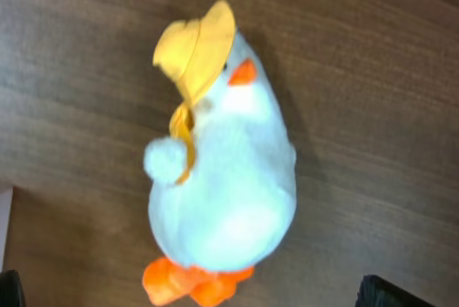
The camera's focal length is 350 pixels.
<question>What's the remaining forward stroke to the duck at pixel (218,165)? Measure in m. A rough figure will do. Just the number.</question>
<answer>0.07</answer>
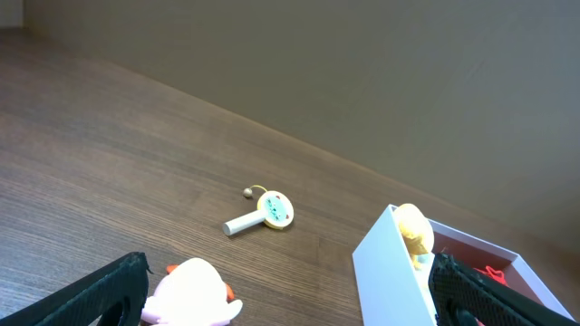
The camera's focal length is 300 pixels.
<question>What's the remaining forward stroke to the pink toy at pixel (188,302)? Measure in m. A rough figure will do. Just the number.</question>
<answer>0.07</answer>
